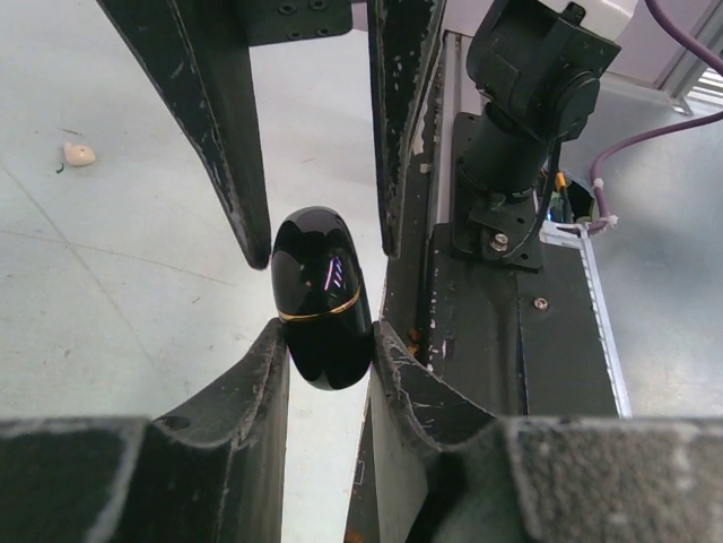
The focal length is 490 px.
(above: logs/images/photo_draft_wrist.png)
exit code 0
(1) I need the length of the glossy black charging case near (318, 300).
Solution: 5.1 centimetres
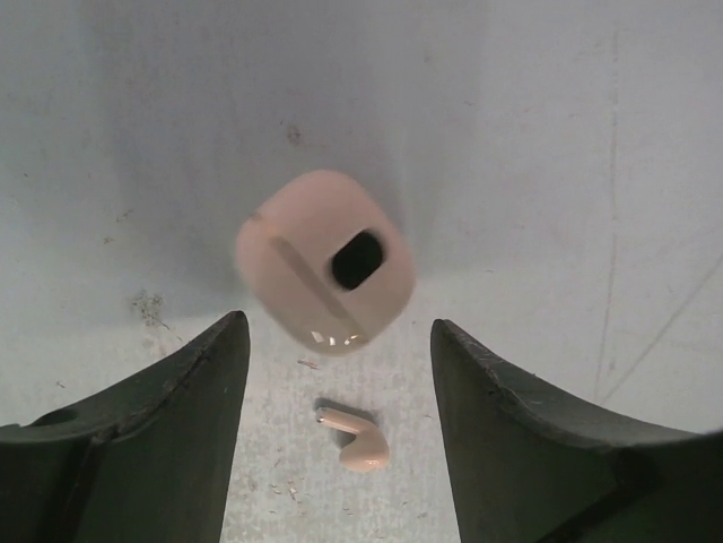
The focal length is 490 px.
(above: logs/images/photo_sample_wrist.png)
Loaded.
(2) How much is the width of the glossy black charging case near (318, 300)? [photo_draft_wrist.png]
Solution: 2.2 centimetres
